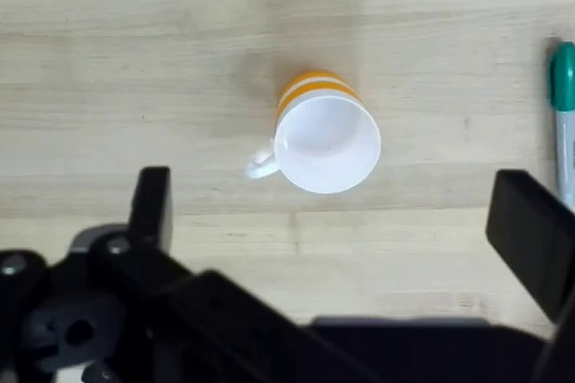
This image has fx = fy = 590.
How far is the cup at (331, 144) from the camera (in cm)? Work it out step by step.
Physical size ≈ 7.7 cm
Endpoints: (276, 118), (375, 165)
Apparent size = √((375 − 276)² + (165 − 118)²) = 110 px
Distance from the camera = focal length × physical size ÷ apparent size = 590 × 7.7 ÷ 110 = 41.3 cm
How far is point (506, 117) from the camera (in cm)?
47.8
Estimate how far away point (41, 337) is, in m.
0.11
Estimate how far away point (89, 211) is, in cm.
53.2
